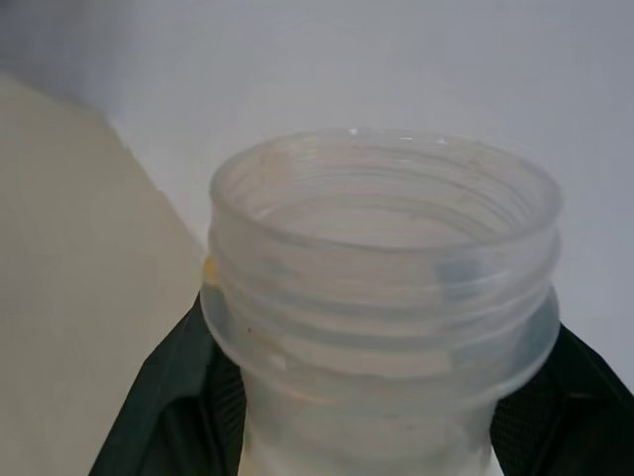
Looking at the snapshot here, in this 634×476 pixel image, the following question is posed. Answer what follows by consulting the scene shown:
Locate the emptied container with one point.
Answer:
(381,287)

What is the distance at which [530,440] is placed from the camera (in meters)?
0.07

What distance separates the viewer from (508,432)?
0.235ft

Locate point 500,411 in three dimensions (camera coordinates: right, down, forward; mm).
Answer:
(36, 33, 73)

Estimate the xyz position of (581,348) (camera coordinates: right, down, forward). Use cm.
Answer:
(4.8, 2.0, 6.9)

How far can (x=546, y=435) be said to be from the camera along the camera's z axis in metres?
0.06

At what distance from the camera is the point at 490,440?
7.7 centimetres

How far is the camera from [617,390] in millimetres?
62

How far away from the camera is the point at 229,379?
0.220 ft

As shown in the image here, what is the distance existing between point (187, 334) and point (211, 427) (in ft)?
0.05

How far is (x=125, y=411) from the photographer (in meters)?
0.06

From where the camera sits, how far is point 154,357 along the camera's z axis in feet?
0.22
